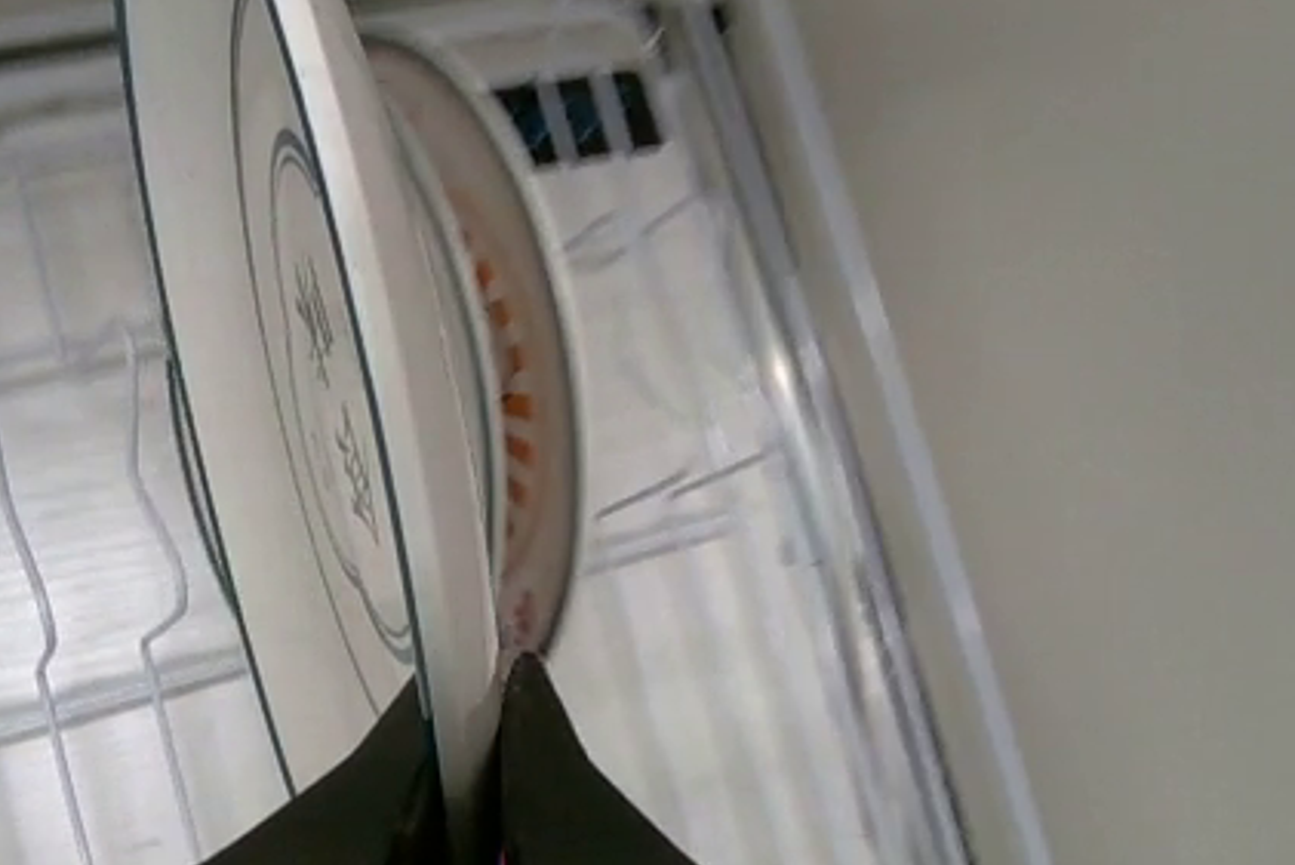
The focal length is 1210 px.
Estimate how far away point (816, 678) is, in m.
0.446
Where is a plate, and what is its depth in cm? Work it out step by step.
Location: (466, 140)
Endpoints: (439, 51), (568, 602)
Size in pixels = √((568 − 439)² + (602 − 51)²) = 566 px
Physical size ≈ 12.4 cm
Depth = focal length × physical size / size in pixels = 1210 × 12.4 / 566 = 26.5 cm
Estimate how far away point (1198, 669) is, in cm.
34.8
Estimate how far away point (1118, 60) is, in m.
0.317
